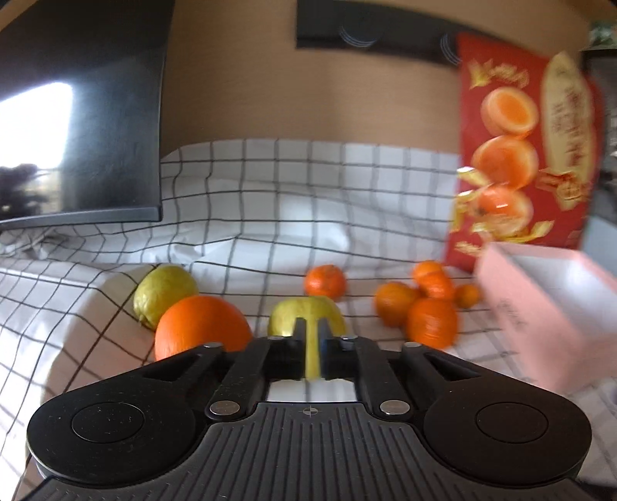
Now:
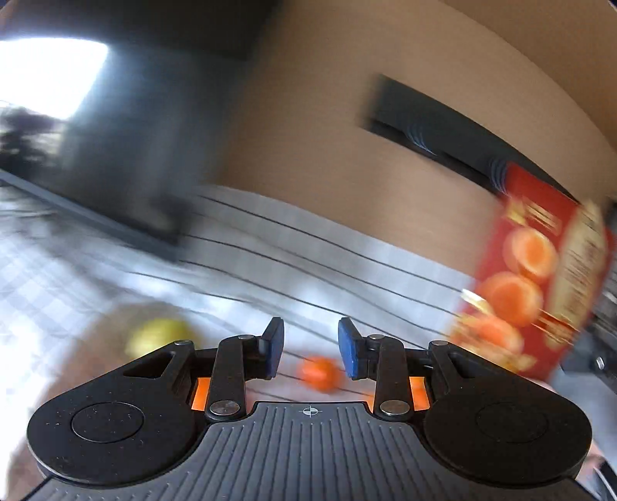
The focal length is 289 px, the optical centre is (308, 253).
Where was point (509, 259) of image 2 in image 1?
[489, 125]
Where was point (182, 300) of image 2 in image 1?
[178, 258]
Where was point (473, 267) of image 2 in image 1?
[459, 147]
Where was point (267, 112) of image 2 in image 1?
[206, 67]
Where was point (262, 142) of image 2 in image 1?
[210, 94]
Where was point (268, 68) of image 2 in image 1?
[193, 31]
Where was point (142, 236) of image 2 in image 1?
[120, 208]
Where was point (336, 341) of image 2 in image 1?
[335, 251]
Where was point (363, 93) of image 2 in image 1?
[287, 18]
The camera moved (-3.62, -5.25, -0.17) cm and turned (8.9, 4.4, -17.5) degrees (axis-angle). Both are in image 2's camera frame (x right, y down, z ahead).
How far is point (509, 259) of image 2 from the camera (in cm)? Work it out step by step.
In image 1: (489, 125)
Lens distortion: too large to triangulate
Depth ≈ 32.9 cm
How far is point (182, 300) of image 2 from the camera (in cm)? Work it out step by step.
In image 1: (178, 258)
Lens distortion: too large to triangulate
Depth ≈ 31.0 cm
